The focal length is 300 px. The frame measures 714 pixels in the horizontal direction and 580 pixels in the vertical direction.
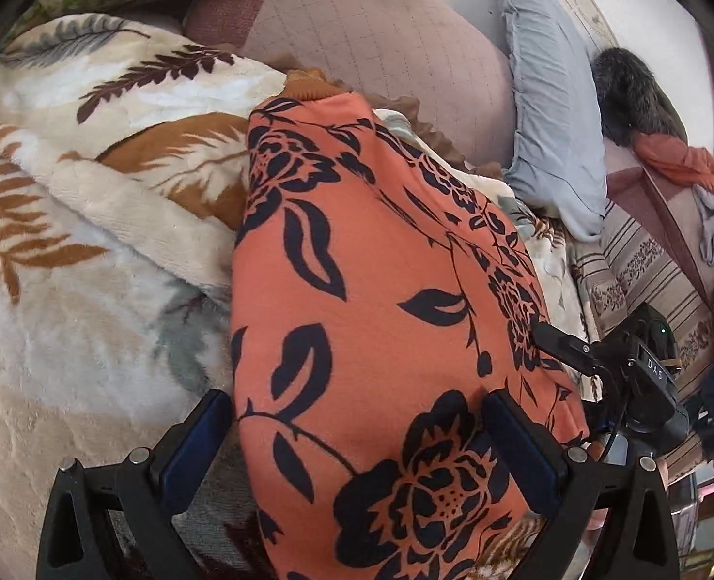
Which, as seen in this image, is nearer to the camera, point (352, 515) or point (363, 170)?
point (352, 515)

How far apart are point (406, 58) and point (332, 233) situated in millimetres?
373

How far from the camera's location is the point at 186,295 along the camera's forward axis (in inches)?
4.60

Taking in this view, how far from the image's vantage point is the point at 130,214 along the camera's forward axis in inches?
3.95

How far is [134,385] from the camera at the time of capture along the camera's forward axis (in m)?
0.088

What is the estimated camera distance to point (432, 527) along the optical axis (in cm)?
7.6

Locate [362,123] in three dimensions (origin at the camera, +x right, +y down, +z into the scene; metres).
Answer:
(0.003, -0.102, 0.161)

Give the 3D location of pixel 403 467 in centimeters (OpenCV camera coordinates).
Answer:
(1.5, 5.6, 8.1)

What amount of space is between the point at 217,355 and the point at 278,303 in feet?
0.167

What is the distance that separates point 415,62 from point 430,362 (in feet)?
1.352

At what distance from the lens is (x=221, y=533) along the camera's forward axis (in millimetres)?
78

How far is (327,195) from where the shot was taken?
4.23 inches

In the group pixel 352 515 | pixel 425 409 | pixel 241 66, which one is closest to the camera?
pixel 352 515

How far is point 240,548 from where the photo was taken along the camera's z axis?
0.078 m

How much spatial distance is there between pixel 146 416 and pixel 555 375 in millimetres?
234

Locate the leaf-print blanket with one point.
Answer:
(90, 216)

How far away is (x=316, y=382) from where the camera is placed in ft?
0.261

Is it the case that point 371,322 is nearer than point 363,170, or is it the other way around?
point 371,322
